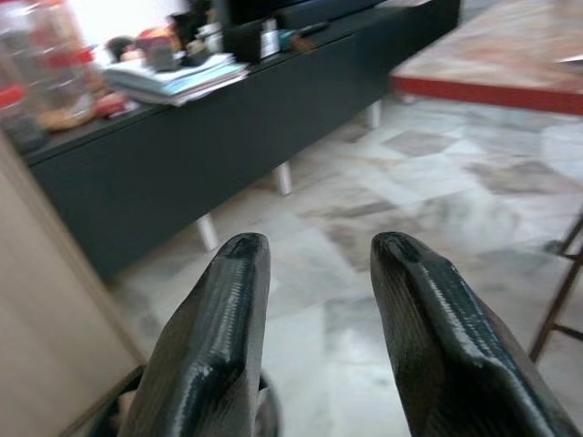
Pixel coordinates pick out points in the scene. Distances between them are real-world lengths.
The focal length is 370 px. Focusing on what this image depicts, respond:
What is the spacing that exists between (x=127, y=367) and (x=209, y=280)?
0.884 m

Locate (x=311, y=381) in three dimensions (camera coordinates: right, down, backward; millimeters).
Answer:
(33, 373, -842)

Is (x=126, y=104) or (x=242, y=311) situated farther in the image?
(x=126, y=104)

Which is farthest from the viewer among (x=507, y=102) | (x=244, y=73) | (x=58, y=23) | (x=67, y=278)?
(x=244, y=73)

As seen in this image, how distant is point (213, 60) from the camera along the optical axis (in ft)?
2.928

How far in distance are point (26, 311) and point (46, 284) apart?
0.051 m

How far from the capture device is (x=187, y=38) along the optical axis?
3.007 ft

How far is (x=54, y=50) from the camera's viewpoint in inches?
30.06

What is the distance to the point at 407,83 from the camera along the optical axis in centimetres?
35.2

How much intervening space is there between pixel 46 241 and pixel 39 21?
1.500ft

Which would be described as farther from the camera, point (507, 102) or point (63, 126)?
point (63, 126)

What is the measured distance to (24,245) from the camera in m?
0.562

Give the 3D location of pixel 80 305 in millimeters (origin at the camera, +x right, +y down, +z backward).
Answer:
(-394, 161, -670)

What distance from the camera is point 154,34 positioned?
1.062 metres

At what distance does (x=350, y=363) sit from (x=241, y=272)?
2.852 feet

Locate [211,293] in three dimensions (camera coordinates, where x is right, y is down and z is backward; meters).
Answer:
(-0.015, 0.014, -0.066)

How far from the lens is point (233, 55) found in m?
1.037

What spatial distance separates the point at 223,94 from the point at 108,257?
1.580 feet

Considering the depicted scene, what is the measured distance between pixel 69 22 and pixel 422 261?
99.6cm

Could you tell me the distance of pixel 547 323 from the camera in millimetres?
745

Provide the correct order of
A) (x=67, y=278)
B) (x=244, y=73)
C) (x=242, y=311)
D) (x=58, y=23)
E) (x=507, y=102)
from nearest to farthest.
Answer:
(x=242, y=311)
(x=507, y=102)
(x=67, y=278)
(x=58, y=23)
(x=244, y=73)

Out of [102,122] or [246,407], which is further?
[102,122]

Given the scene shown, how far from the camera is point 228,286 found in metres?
0.068
